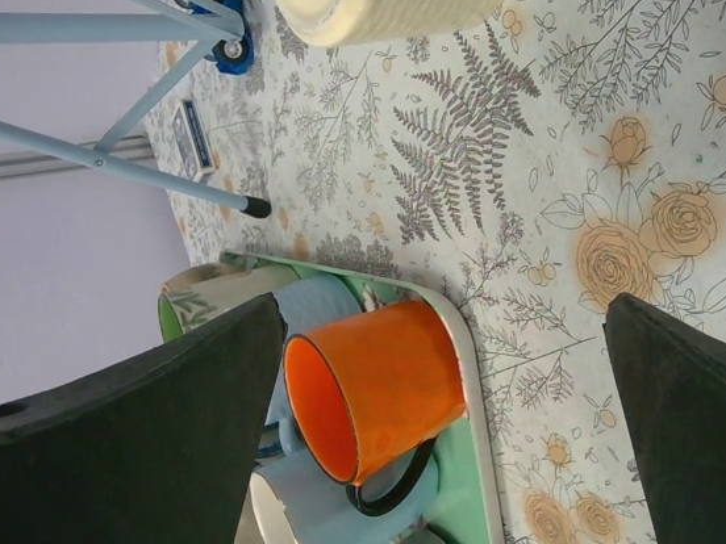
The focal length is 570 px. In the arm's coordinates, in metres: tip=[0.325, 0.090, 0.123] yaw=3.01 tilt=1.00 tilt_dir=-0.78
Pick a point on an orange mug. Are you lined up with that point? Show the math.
Orange mug: pixel (372, 367)
Where the gripper would land if lowered straight down: (685, 217)
Error right in the picture ≈ -0.126 m
Error up in the picture ≈ -0.100 m
Picture right, in the arm's axes = (cos(yaw), sin(yaw)) = (cos(3.01), sin(3.01)) = (-0.991, 0.131)
Picture up, in the arm's axes = (-sin(yaw), cos(yaw)) = (-0.131, -0.991)
Move = error right · picture right + error up · picture up = -0.126 · (-0.991, 0.131) + (-0.100) · (-0.131, -0.991) = (0.138, 0.083) m
Target = tip + move = (0.325, 0.090) + (0.138, 0.083) = (0.463, 0.173) m
Distance to move = √(0.138² + 0.083²) = 0.161 m
Lined up (within 0.02 m)? 0.161 ≥ 0.02, so no
